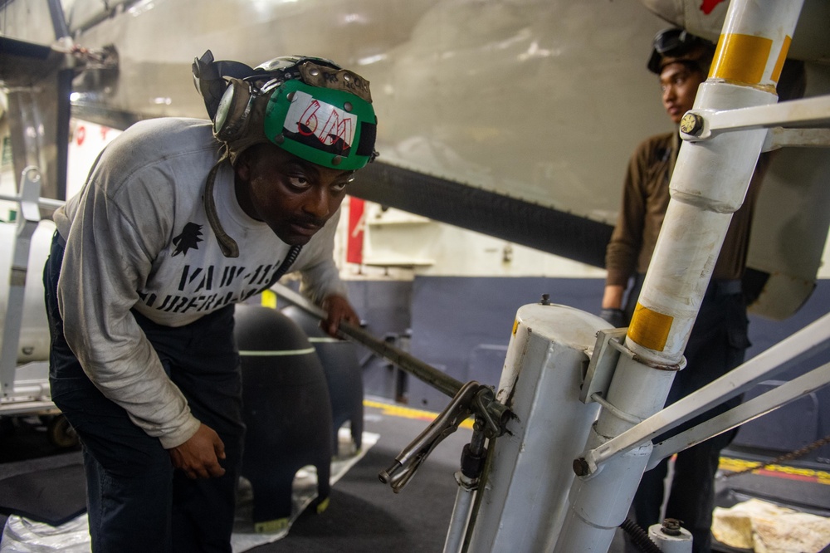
Is the separation between the dark blue trousers seen at (140, 457) and the camera under 70 inches?

yes

76 inches: is the black headset ear cup seen at (233, 110) farther than that from the camera?

no

Let me know the depth of the gray long-sleeve shirt.

43.3 inches

What distance is the green cranial helmet seen at (285, 116) from the camera at?

37.4 inches

